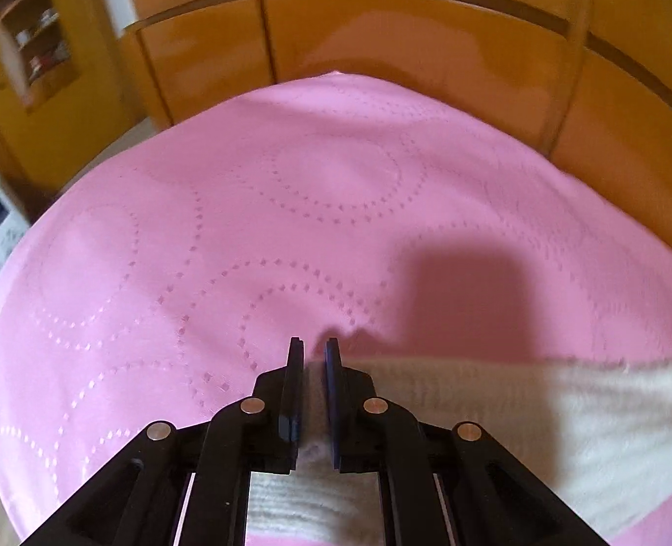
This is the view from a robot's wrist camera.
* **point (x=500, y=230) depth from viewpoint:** 6.6in
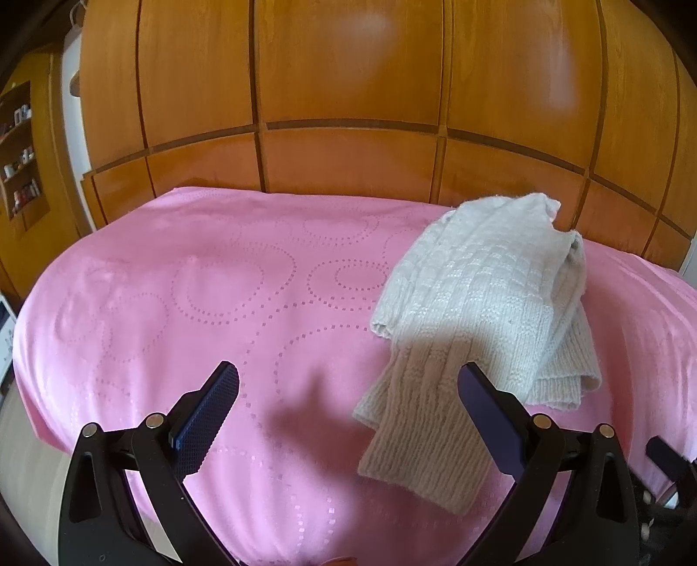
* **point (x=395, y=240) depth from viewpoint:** 13.5in
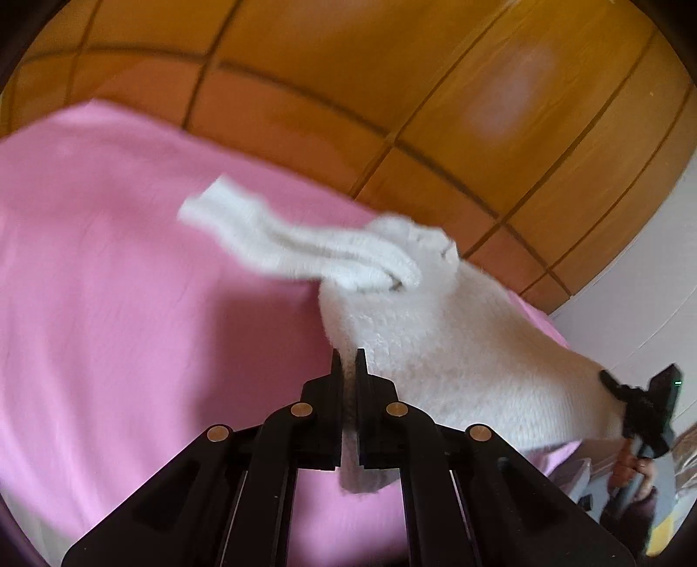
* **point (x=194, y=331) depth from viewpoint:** 7.1in
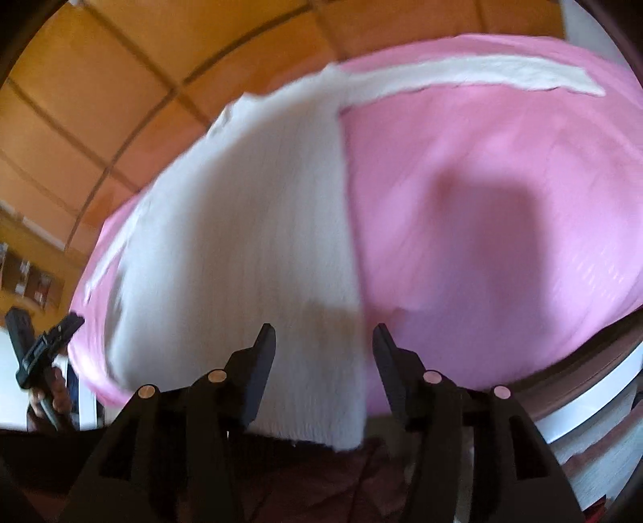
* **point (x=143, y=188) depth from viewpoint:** 24.9in
